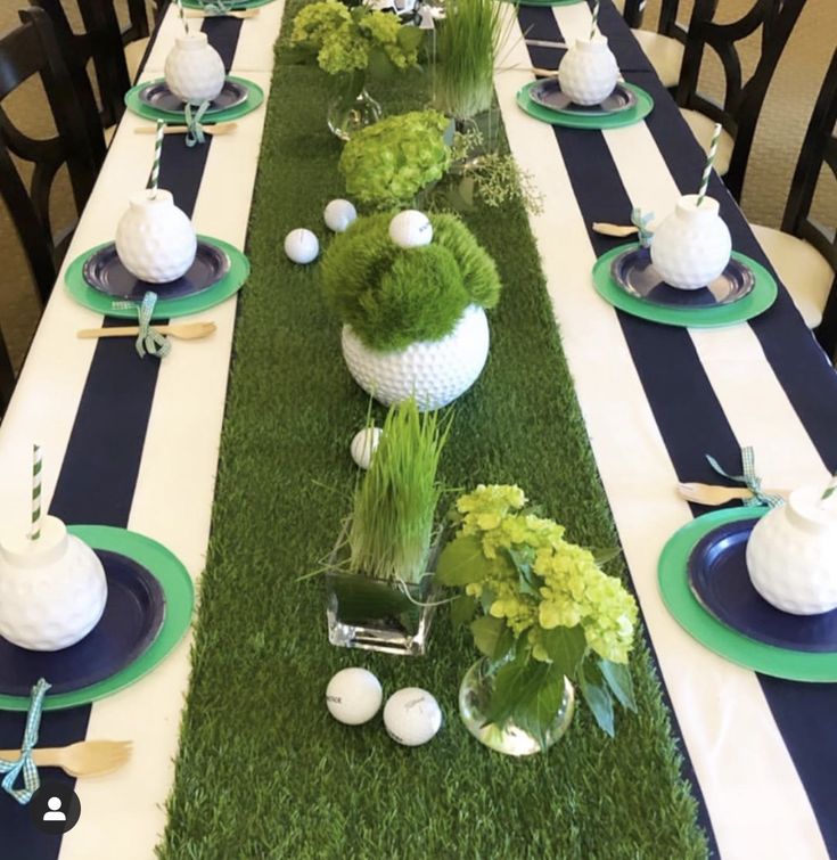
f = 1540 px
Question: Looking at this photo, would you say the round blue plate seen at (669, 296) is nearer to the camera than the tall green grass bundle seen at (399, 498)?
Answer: no

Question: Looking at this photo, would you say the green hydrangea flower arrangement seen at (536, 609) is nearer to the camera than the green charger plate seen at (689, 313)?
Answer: yes

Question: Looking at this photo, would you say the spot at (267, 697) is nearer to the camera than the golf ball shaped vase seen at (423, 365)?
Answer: yes

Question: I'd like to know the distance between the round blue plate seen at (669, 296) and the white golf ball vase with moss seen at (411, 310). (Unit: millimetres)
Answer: Estimated: 441 millimetres.

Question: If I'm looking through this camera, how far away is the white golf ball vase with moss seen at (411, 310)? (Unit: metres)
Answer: Close to 1.526 metres.

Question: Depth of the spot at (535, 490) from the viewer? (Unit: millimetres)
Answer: 1561 millimetres.

